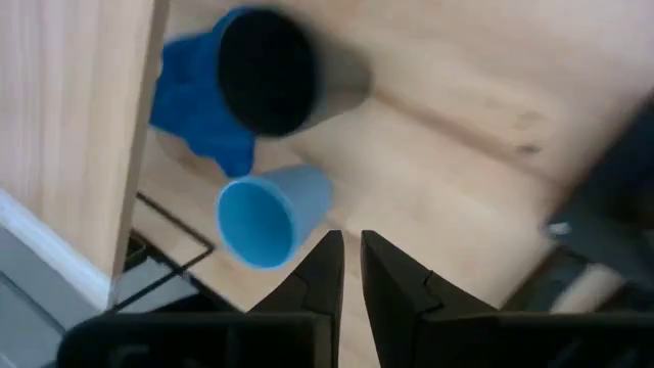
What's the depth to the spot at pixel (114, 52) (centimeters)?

Approximately 21.5 centimeters.

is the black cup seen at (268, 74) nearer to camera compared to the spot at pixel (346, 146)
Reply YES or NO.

YES.

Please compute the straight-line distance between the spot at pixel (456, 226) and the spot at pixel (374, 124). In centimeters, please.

Straight line: 12.0 centimeters.

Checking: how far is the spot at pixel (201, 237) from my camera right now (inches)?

I'd estimate 17.2 inches.

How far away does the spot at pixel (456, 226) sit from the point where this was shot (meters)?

That's 0.303 meters.

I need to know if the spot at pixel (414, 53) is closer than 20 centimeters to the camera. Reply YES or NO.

NO.

